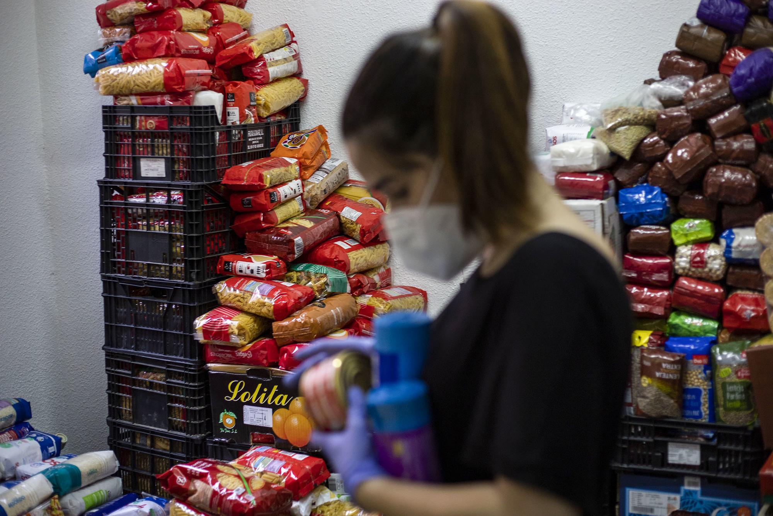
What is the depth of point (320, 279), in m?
2.998
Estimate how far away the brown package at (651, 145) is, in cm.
250.2
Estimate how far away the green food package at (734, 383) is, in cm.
232.6
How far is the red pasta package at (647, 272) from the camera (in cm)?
249.6
